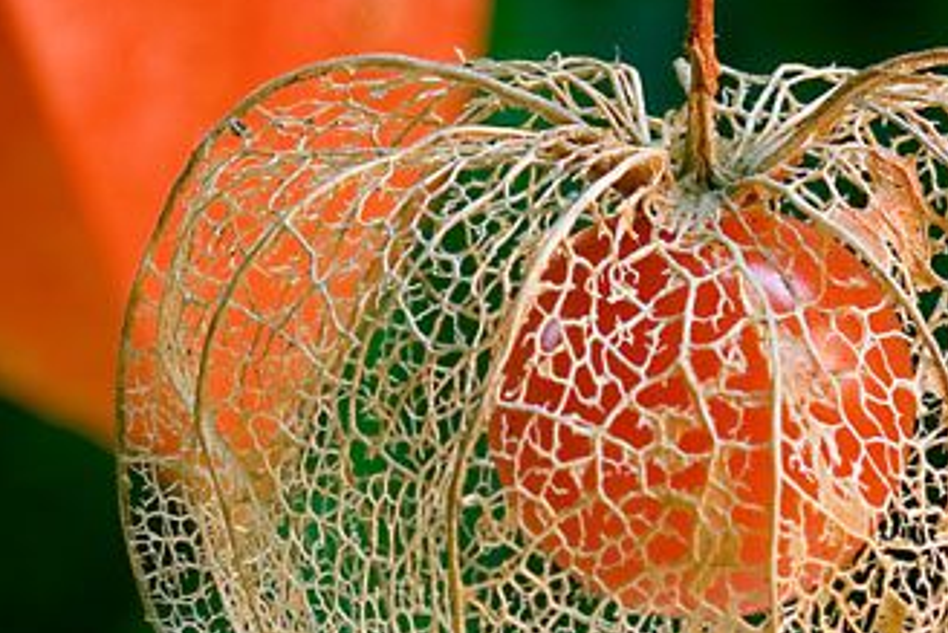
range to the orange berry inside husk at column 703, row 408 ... 15.5 centimetres
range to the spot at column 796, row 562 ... 15.8 centimetres
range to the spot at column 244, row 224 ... 17.6 centimetres
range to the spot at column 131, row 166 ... 22.0 centimetres
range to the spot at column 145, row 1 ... 22.0 centimetres
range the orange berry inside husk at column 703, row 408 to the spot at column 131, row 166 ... 7.2 centimetres
